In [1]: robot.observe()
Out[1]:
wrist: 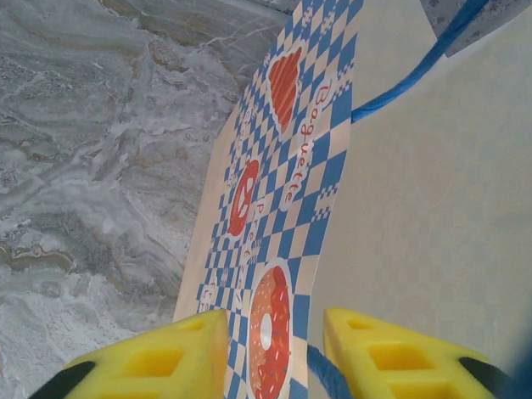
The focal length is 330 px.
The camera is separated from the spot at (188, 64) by 0.40m.
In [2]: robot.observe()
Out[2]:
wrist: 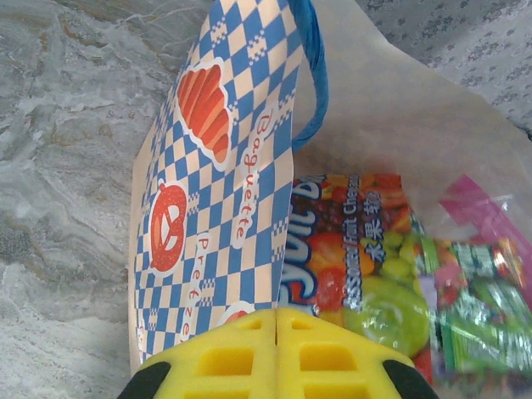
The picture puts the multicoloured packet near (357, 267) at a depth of 0.19m.
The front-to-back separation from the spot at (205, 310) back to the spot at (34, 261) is 0.15m.
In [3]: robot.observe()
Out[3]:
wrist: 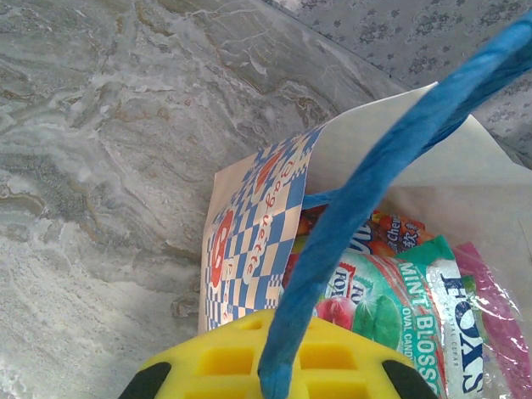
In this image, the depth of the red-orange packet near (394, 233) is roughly 0.30m.
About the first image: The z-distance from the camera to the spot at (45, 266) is 0.32m.
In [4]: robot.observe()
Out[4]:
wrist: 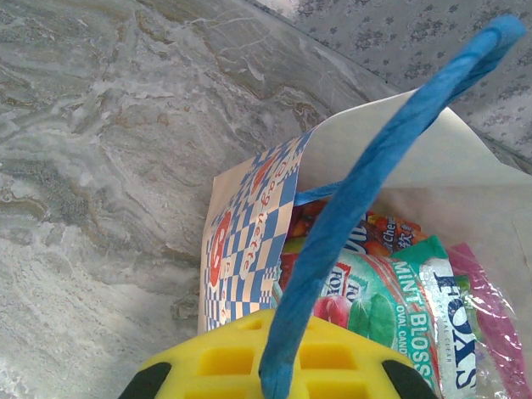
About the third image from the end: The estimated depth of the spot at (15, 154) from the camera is 0.31m.
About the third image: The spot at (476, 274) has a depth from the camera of 0.28m.
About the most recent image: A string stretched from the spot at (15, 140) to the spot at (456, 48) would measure 0.62m.
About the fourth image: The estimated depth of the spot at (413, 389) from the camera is 0.05m.
